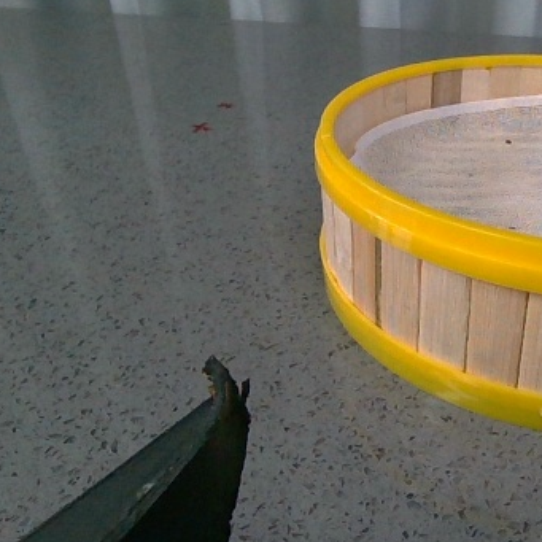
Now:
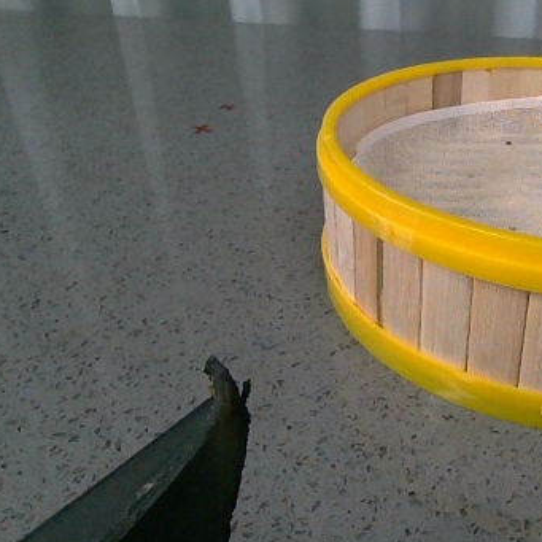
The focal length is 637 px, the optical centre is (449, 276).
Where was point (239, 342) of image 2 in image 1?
[236, 342]
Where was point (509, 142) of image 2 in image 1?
[509, 141]
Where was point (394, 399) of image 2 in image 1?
[393, 400]
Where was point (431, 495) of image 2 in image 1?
[429, 497]
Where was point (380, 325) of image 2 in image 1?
[378, 325]
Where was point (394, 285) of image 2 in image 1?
[393, 285]
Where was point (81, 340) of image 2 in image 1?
[78, 341]
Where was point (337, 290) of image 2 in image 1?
[335, 289]
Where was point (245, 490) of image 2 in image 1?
[243, 492]
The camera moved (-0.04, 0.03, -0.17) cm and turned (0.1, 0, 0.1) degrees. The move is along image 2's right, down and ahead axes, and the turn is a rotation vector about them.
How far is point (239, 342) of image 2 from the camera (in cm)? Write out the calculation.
Match in image 1: (236, 342)
Lens distortion: small
Corrected for the turn = (236, 342) rotated by (-0.1, 0, -0.1) degrees = (236, 343)
Shift in x = 236 - 239 = -3 px, too small to triangulate
Depth: about 23.8 cm
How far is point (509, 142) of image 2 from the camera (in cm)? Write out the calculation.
Match in image 1: (509, 141)
Lens distortion: small
Corrected for the turn = (509, 141) rotated by (-0.1, 0, -0.1) degrees = (509, 142)
Shift in x = 509 - 509 = 0 px, too small to triangulate
Depth: about 34.5 cm
